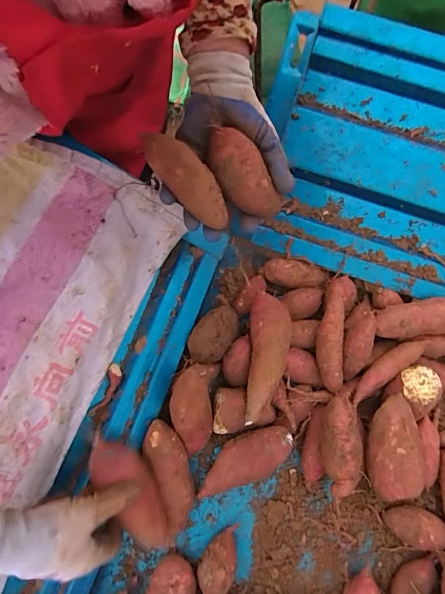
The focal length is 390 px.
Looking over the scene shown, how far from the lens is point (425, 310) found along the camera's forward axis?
472mm

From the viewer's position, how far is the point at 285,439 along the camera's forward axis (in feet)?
1.449

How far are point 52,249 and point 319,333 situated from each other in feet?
1.082

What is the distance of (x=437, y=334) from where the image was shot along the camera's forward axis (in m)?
0.485

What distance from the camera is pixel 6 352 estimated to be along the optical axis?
432mm

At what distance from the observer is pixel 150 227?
50.1cm

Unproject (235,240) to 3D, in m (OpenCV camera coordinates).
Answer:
(0.020, -0.079, 0.557)

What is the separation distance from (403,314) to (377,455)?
17.5 cm

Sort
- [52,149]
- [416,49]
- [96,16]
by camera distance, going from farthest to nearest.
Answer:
[416,49] → [52,149] → [96,16]

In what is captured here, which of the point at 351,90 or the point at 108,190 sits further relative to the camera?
the point at 351,90

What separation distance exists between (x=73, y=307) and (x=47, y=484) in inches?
8.26

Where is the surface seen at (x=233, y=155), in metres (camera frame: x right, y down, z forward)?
(0.011, -0.135, 0.386)

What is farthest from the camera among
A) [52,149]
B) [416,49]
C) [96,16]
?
[416,49]

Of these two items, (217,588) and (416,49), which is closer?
(217,588)

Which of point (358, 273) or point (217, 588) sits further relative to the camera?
point (358, 273)

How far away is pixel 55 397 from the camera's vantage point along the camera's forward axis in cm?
44.5

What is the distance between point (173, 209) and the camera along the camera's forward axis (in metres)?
0.487

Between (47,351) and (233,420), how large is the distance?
9.12 inches

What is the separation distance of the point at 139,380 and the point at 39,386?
0.114 meters

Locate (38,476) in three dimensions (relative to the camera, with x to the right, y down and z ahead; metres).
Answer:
(-0.209, 0.205, 0.436)

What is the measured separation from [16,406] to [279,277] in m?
0.356

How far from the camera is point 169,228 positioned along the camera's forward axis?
0.496 meters

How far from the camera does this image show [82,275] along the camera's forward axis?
0.465 meters
